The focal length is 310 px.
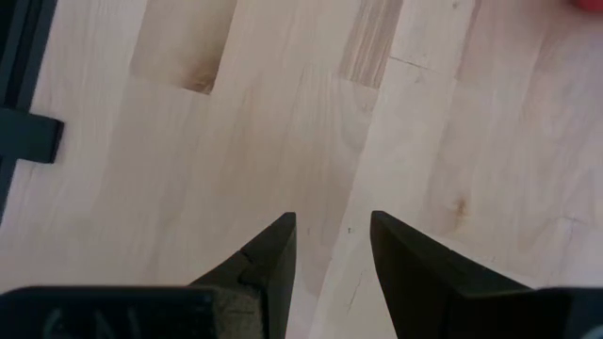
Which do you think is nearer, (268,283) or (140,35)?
(268,283)

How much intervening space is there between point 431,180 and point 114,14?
20.8 cm

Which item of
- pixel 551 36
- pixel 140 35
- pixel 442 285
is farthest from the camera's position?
pixel 551 36

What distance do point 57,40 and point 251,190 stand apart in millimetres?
135

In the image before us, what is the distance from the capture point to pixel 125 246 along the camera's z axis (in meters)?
0.176

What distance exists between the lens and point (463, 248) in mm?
194

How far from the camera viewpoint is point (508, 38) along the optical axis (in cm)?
18.9

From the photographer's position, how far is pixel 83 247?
174 millimetres

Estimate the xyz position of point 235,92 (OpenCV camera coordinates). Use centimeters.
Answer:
(-3.9, -4.6, 17.6)

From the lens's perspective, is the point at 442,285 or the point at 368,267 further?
the point at 368,267

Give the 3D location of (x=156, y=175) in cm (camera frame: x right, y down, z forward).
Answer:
(-8.4, 0.2, 17.5)

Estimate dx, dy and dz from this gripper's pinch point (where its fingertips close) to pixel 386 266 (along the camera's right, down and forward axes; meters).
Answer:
(0.014, 0.010, -0.020)

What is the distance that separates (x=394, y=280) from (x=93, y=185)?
171 mm

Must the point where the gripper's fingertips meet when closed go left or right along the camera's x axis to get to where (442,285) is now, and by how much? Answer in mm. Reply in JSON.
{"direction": "right", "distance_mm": 17}

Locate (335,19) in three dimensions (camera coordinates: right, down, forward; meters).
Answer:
(0.020, -0.090, 0.179)

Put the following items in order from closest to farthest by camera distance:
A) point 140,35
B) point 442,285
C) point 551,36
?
point 442,285
point 140,35
point 551,36

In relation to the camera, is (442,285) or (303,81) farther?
(303,81)

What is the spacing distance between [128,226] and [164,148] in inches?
1.97

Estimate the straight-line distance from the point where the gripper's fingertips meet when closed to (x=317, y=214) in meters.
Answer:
0.076

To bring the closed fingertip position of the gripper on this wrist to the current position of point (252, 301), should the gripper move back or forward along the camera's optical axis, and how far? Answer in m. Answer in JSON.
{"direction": "back", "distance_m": 0.058}

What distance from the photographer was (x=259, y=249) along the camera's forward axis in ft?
0.245

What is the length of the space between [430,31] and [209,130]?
5.73 inches

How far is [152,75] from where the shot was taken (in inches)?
6.75

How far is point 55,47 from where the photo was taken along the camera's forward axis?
0.166 m

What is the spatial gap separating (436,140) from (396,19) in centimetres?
7.8

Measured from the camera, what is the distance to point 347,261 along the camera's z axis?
18.8 centimetres

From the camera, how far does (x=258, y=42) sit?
176mm
